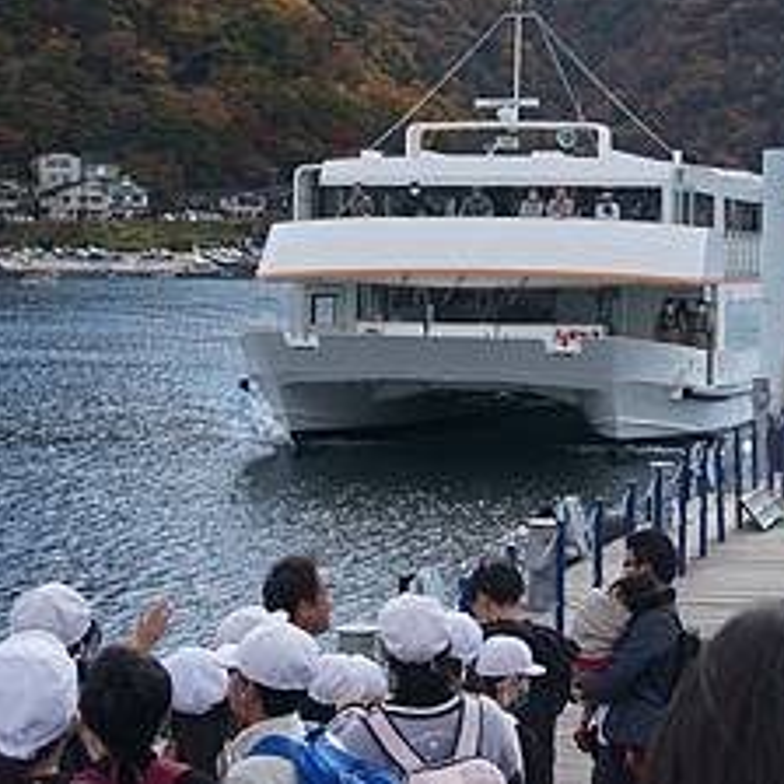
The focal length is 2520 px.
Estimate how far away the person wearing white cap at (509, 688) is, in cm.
792.2
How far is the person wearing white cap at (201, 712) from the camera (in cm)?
643.4
